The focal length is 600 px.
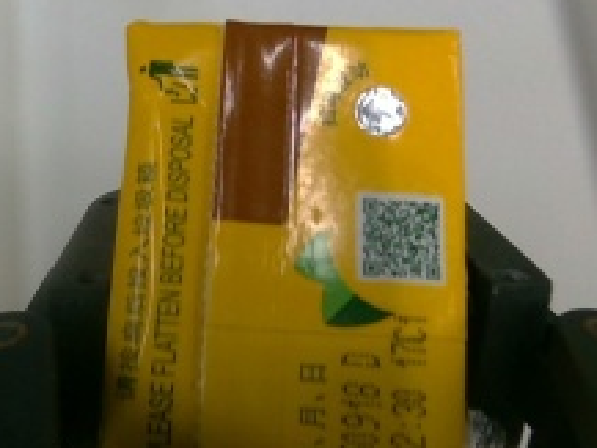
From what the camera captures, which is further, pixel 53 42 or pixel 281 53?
pixel 53 42

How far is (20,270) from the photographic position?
170 mm

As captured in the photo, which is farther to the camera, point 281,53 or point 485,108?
point 485,108

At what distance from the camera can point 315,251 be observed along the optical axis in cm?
7.4

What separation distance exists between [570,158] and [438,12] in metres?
0.058

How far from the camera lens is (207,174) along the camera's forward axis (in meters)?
0.075

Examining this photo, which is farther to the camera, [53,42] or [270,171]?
[53,42]

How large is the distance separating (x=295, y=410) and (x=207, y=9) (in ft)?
0.487

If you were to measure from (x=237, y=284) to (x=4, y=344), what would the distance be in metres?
0.028

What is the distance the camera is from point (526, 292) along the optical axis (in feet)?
0.260

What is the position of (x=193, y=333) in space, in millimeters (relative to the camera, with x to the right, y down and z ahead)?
(-13, 13, 72)

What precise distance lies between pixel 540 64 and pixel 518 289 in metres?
0.126

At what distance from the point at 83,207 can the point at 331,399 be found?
0.418 ft

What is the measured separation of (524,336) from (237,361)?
37 millimetres

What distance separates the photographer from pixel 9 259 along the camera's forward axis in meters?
0.168

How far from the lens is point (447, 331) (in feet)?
0.242

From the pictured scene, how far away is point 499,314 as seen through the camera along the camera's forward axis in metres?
0.079

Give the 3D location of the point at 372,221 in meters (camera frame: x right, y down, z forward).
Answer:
(0.009, 0.000, 0.075)

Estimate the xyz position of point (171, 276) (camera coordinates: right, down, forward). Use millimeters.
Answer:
(-16, 6, 73)

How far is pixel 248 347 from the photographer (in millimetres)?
71

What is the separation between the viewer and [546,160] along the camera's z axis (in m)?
0.178
